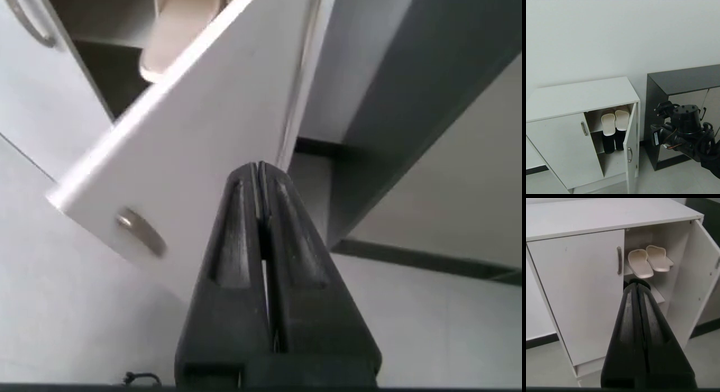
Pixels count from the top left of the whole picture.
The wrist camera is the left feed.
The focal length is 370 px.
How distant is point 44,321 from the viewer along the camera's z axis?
3.348 ft

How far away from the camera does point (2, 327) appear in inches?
39.77

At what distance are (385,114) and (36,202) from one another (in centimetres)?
109.9

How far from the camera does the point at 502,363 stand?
1012 millimetres

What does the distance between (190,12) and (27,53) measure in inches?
8.59

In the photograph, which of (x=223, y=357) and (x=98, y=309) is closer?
(x=223, y=357)

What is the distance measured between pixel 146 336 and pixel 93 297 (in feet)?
0.66

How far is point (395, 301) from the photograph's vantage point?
104.5 centimetres

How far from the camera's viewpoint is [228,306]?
0.334 feet

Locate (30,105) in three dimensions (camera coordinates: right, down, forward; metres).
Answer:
(-0.332, -0.132, 0.499)

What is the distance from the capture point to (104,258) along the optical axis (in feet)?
3.58

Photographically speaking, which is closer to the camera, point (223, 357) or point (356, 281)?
point (223, 357)

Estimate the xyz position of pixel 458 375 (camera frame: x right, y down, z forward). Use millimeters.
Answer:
(516, 472, 997)

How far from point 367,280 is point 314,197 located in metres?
0.29

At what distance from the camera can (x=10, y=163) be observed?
121.3cm

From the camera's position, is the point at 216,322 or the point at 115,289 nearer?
the point at 216,322

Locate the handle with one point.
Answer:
(135,224)

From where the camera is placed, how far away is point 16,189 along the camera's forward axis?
118.4cm
